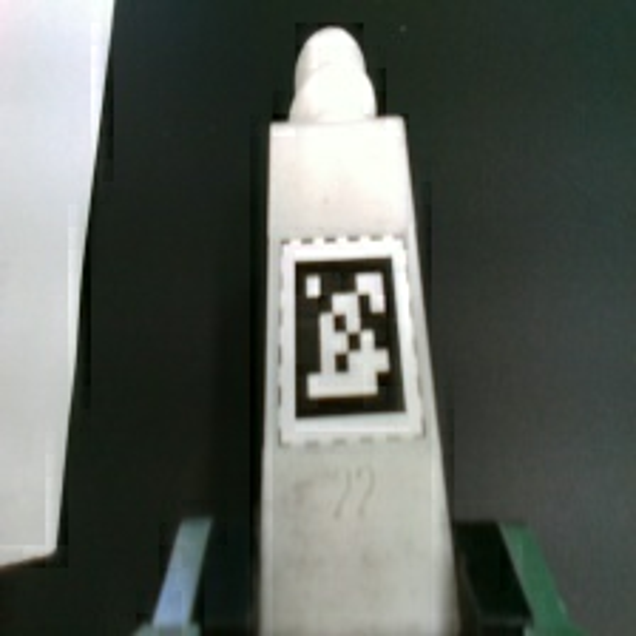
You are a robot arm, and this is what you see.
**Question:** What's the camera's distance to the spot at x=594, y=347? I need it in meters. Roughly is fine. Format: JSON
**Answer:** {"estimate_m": 0.12}

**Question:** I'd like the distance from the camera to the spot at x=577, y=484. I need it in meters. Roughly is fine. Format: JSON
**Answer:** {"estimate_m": 0.11}

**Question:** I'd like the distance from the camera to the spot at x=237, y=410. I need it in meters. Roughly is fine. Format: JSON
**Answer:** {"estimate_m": 0.11}

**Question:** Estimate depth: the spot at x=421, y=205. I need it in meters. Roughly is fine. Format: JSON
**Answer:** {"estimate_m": 0.13}

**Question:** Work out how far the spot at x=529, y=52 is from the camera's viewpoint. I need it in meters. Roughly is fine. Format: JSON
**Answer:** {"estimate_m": 0.16}

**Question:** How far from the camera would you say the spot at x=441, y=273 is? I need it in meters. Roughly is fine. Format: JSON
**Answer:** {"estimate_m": 0.13}

